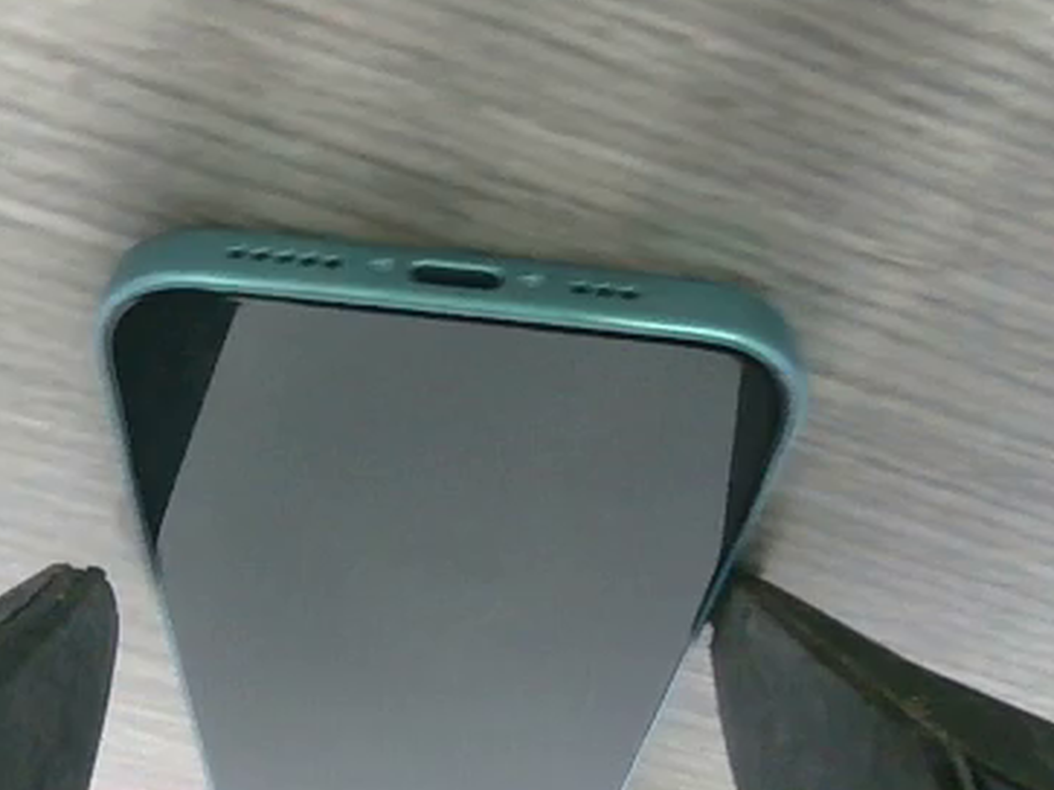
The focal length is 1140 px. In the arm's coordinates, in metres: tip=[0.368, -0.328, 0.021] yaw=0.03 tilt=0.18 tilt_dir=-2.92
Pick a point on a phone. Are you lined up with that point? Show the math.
Phone: at (445, 486)
Going straight down, the gripper lands at: (412, 590)
Error right in the image: about 0.004 m
Error up in the image: about 0.023 m
Image right, in the arm's axes = (cos(yaw), sin(yaw)) = (cos(0.03), sin(0.03)) = (1.000, 0.030)
Image up, in the arm's axes = (-sin(yaw), cos(yaw)) = (-0.030, 1.000)
Move = error right * image right + error up * image up = 0.004 * (1.000, 0.030) + 0.023 * (-0.030, 1.000) = (0.003, 0.023) m
New position = tip + move = (0.368, -0.328) + (0.003, 0.023) = (0.371, -0.305) m
Length of the move = sqrt(0.003^2 + 0.023^2) = 0.023 m
Lined up (within 0.02 m)? 0.023 >= 0.02, so no
